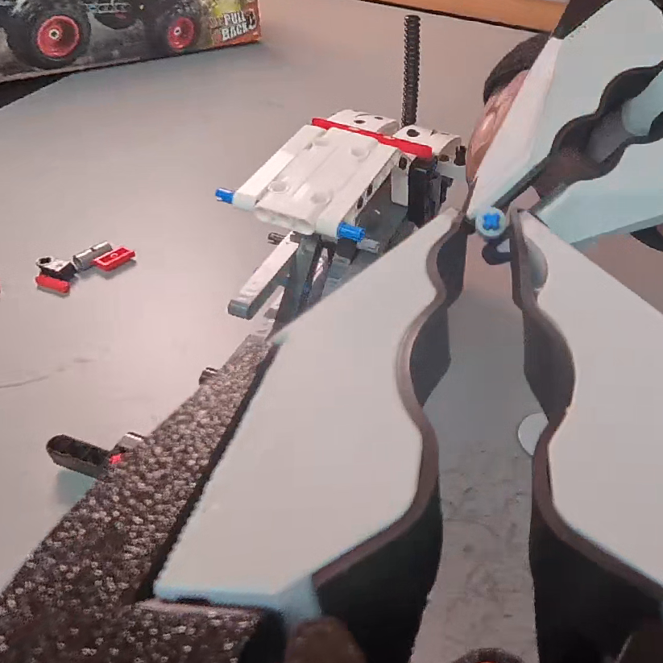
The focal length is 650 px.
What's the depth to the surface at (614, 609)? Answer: Approximately 66 mm.
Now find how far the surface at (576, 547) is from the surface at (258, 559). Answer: That's roughly 33 mm.
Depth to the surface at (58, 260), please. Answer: About 341 mm.
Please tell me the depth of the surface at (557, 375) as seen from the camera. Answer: That's 96 mm.
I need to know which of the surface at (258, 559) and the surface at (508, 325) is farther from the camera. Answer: It would be the surface at (508, 325).
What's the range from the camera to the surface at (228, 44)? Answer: Approximately 570 mm.
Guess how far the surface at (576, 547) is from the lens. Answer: Its depth is about 66 mm.
